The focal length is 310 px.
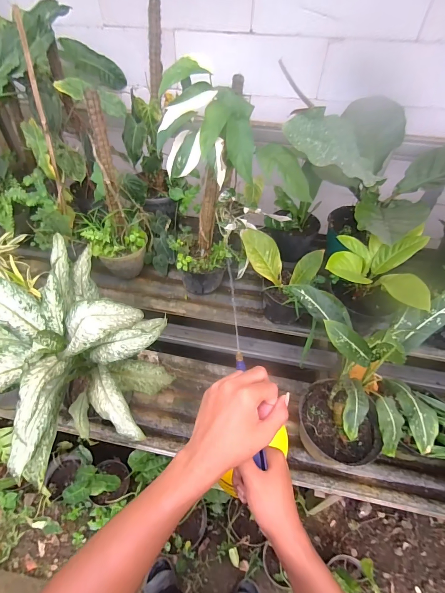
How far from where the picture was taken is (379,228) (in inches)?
31.69

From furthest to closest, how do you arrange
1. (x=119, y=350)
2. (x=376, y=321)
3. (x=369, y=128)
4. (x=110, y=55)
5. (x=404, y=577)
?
1. (x=110, y=55)
2. (x=404, y=577)
3. (x=369, y=128)
4. (x=376, y=321)
5. (x=119, y=350)

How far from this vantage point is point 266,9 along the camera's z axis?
119.8cm

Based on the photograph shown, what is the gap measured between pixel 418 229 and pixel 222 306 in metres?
0.587

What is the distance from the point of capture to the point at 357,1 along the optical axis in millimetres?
1157

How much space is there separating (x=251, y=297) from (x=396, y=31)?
1150 millimetres

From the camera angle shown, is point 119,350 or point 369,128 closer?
point 119,350

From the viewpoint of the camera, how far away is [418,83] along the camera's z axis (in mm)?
1305

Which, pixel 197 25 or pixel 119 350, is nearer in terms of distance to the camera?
pixel 119 350

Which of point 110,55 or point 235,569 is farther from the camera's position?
point 110,55

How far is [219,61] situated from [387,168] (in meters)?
0.854

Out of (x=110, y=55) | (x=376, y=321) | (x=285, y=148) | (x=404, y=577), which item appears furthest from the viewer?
(x=110, y=55)

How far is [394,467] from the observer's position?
984mm

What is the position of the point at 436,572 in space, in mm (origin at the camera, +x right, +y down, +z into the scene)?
(808, 1047, 1179)

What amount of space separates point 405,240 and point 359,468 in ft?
2.343

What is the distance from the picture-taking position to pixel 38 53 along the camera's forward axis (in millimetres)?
887

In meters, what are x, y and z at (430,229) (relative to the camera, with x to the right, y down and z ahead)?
(0.782, -0.252, 1.195)

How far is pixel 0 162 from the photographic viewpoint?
3.617 feet

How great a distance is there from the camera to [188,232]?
100.6cm

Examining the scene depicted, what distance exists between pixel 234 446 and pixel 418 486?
0.991 m

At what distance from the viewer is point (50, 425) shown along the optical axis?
630mm

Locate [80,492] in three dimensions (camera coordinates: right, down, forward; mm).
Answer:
(-509, 705, 1093)

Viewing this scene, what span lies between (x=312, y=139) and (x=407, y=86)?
88.9 cm
